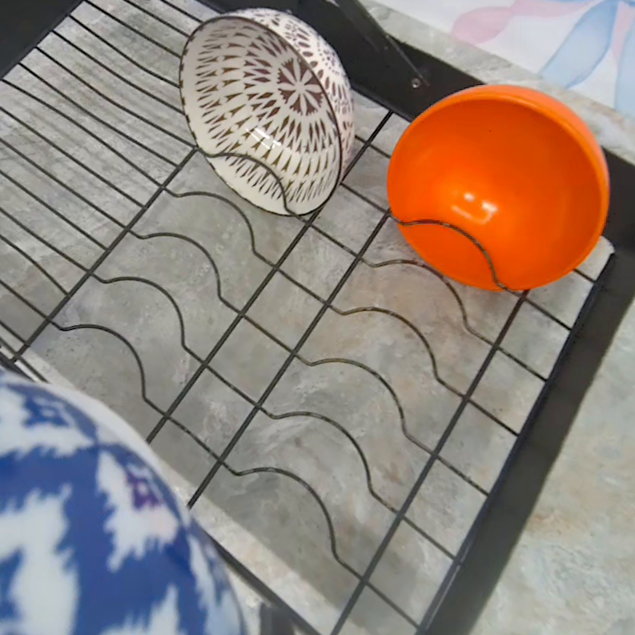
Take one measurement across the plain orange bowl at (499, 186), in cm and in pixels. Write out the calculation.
Actual span ≈ 11.0 cm
Edges: (387, 188), (609, 188)
Apparent span = 609 − 387 = 222 px
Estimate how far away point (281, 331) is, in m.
0.331
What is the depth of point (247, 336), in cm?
33.0
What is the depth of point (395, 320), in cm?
33.2
